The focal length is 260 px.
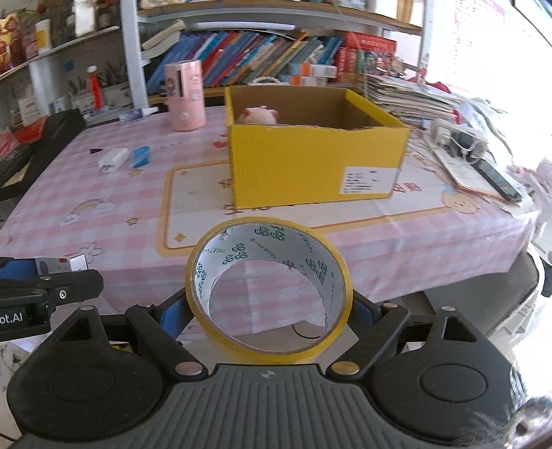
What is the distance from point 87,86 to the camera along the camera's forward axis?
0.699 meters

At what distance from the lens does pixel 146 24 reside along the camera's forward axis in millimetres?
684

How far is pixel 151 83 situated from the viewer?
695mm

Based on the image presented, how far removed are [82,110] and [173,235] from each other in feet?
2.755

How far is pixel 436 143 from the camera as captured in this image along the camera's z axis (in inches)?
22.05

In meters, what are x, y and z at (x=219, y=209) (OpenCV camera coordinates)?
(-0.076, -0.021, 0.354)

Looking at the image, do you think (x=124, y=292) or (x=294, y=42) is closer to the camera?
(x=124, y=292)

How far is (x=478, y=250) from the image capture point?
40.9 centimetres

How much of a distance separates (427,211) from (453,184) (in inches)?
5.94

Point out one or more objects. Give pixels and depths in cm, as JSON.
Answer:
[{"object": "tape", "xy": [269, 287], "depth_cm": 32.3}, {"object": "toy", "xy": [258, 115], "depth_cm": 38.7}, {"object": "yellow box", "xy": [312, 169], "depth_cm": 33.0}]

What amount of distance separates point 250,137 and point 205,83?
0.614 meters

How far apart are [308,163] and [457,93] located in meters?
1.426

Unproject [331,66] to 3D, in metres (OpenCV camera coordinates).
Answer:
(0.181, -0.505, 0.737)

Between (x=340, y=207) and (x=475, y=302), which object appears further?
(x=475, y=302)

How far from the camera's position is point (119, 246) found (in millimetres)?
294

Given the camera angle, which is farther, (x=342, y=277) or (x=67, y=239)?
(x=67, y=239)

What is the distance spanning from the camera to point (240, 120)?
0.403 meters

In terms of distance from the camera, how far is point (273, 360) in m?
0.091
